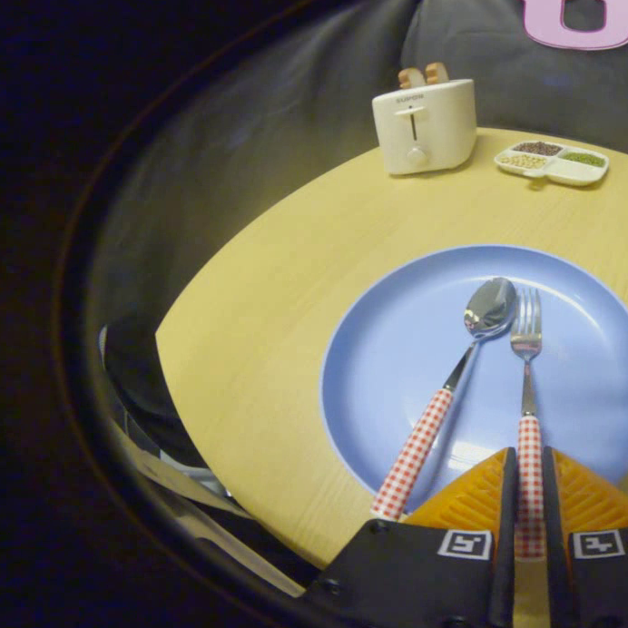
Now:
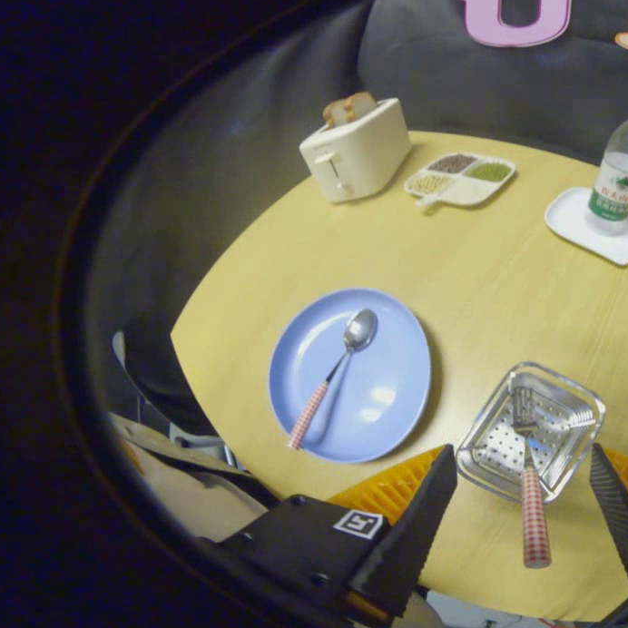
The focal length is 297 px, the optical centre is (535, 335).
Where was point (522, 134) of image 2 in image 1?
[588, 135]
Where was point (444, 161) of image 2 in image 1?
[527, 146]
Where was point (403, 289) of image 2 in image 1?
hidden
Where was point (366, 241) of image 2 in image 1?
[459, 210]
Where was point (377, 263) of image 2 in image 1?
[485, 231]
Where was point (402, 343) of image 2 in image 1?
[567, 321]
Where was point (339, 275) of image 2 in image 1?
[428, 244]
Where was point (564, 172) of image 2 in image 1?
out of view
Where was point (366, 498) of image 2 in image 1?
on the gripper
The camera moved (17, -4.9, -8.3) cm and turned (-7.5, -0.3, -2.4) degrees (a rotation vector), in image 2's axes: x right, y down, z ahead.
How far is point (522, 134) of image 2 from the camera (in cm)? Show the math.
Same point in image 1: (588, 135)
Lens distortion: too large to triangulate
Depth ~ 51.2 cm
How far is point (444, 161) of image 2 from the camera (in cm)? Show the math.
Same point in image 1: (527, 146)
Lens distortion: too large to triangulate
Depth ~ 43.6 cm
